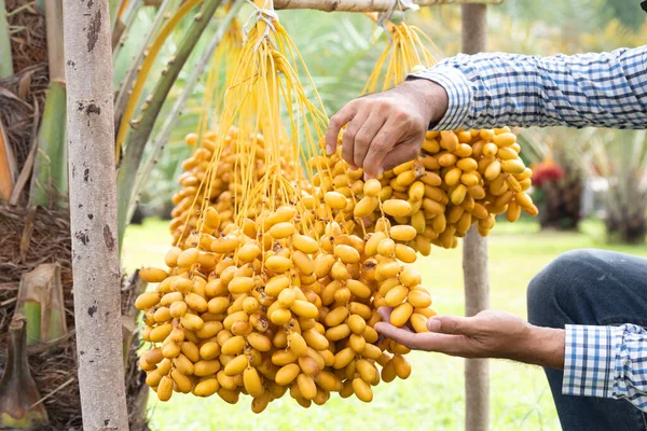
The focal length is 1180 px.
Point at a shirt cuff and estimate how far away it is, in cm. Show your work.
Position in the image: (590, 360)
Edge pixels: (584, 395), (594, 327)
Span in the image = sqrt((594 - 584)^2 + (395 - 327)^2) = 69 px
Physical span ≈ 8.5 cm
Distance = focal length * physical span / span in the image = 1180 * 8.5 / 69 = 145.4 cm
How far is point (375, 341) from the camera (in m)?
1.34
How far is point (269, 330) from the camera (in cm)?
130.1
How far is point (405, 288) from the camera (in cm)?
130.8
